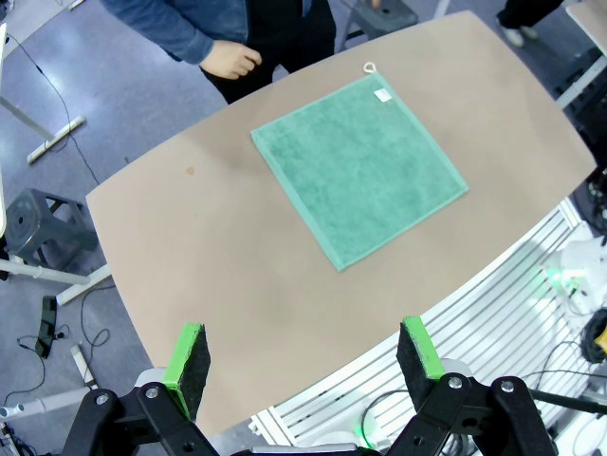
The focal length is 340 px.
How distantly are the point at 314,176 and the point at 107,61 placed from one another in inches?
81.65

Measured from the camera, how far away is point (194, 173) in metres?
0.70

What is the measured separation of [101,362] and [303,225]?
1441 mm

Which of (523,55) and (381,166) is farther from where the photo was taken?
(523,55)

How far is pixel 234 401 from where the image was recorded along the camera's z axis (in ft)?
1.94

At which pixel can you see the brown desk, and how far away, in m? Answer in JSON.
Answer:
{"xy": [238, 275], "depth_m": 0.649}

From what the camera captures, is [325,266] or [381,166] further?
[381,166]

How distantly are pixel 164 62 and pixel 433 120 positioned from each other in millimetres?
1798

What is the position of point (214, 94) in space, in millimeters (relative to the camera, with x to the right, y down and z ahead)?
(-485, -770, 1759)

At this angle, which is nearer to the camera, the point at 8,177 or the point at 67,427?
the point at 67,427

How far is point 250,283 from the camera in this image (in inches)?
25.40

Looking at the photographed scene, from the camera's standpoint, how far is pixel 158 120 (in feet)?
5.70

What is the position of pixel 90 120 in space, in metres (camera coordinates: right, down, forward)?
(-1.300, -0.697, 1.754)

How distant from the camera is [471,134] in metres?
0.71

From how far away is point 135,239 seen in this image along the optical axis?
0.67 m

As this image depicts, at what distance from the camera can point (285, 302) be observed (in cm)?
63.6

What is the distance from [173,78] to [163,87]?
3.23 inches

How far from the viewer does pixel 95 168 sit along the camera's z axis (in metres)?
1.68
